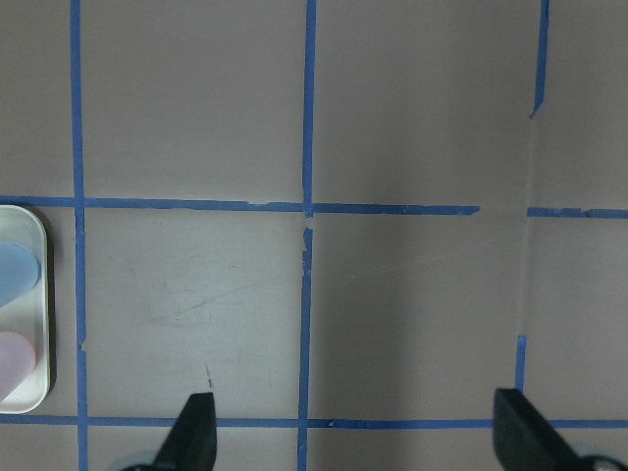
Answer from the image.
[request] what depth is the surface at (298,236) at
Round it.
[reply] Around 19 inches.
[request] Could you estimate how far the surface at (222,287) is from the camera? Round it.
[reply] Around 19 inches.
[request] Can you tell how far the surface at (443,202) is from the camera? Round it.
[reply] Around 19 inches.
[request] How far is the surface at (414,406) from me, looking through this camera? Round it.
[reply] Around 20 inches.
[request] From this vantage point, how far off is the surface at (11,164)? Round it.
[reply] Around 19 inches.
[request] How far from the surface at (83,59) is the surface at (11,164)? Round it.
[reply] Around 5 inches.
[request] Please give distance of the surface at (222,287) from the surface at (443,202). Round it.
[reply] Around 10 inches.
